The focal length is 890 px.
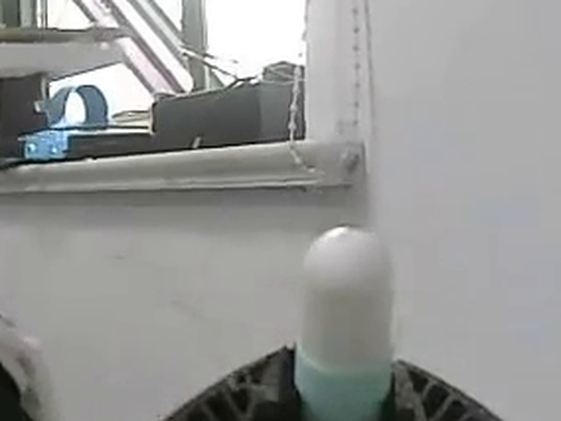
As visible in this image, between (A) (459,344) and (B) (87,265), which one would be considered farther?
(B) (87,265)

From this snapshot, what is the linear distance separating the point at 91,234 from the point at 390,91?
422 mm

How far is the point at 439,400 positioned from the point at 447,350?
17.16 inches

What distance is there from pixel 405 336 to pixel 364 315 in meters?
0.456

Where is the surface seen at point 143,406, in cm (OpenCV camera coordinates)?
(-12.1, 17.6, 82.8)

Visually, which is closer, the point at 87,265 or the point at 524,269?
the point at 524,269

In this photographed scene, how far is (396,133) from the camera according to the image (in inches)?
22.43

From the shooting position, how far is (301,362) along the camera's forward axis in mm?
126

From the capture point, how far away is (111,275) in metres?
0.870

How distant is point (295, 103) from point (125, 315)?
29.9 cm

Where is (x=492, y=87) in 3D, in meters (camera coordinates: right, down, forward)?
(0.123, -0.071, 0.506)

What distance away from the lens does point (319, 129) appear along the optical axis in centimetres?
62.9

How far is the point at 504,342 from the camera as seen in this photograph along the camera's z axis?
0.505m

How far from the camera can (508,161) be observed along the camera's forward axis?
1.638 feet

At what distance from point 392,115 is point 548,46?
0.126 metres

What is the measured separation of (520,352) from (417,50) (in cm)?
19.8

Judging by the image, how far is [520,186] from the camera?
49.2 centimetres

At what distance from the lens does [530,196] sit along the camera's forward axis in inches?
19.18

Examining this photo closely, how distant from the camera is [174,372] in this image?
0.788 metres

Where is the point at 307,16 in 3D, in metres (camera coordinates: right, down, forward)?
(0.019, -0.140, 0.644)
